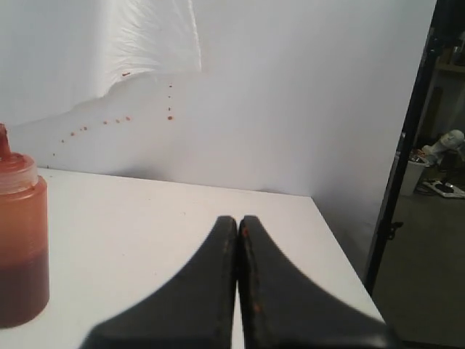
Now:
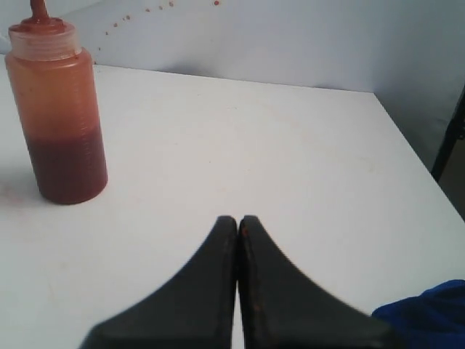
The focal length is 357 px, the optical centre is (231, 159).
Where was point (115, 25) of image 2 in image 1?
[72, 134]
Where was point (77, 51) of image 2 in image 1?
[34, 183]
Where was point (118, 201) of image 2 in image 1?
[59, 323]
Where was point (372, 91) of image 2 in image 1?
[309, 196]
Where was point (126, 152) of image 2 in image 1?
[72, 265]
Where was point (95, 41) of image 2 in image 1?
[50, 148]
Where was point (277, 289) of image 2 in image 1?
on the gripper
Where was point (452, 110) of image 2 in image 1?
[379, 212]
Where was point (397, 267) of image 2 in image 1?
out of view
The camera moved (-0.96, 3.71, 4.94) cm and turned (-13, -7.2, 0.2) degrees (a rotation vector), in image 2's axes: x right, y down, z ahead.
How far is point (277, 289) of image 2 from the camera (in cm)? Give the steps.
In image 1: it moves with the camera, so can't triangulate
Estimated depth ≈ 7.2 cm
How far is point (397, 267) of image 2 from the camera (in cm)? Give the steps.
In image 1: out of view, so can't triangulate
Estimated depth ≈ 36.4 cm
